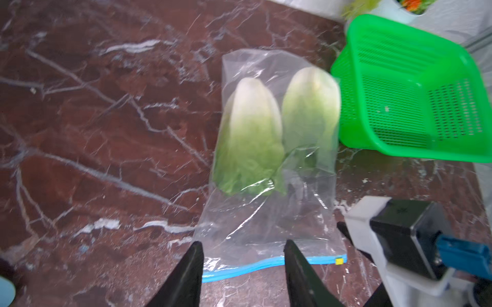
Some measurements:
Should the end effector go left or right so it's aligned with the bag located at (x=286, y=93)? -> Right
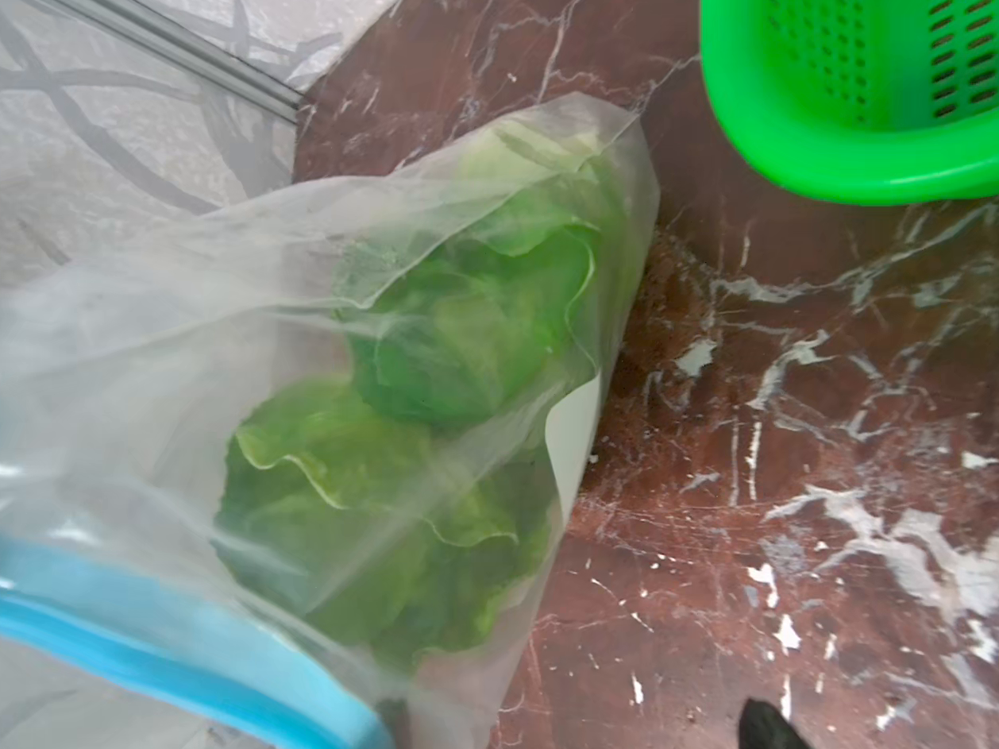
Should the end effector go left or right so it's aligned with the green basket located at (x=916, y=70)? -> Right
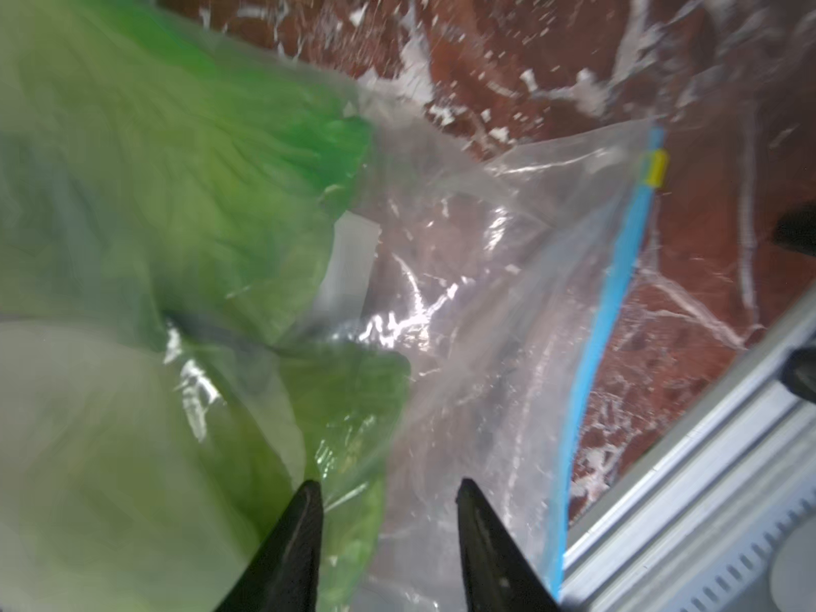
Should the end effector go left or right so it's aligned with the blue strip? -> Right
